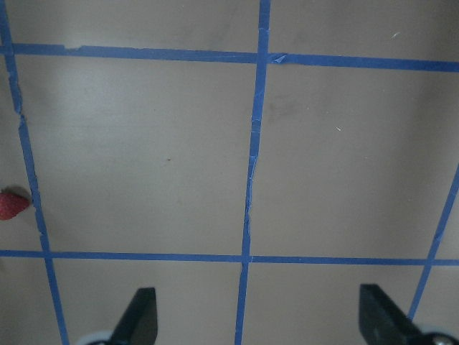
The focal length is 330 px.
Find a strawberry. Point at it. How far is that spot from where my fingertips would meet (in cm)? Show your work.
Where the fingertips would meet: pixel (255, 293), depth: about 16.0 cm
Strawberry: pixel (13, 204), depth: about 35.5 cm
Forward = object depth - fingertip depth = 35.5 - 16.0 = 19.5 cm
Right of the fingertips: about -24.5 cm
Down from the fingertips: about -2.5 cm
Distance = sqrt(forward^2 + right^2 + down^2) = sqrt(19.5^2 + (-24.5)^2 + (-2.5)^2) = 31.4 cm
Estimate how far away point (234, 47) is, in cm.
31.7
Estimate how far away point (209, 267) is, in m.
0.418
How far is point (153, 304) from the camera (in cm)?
14.1
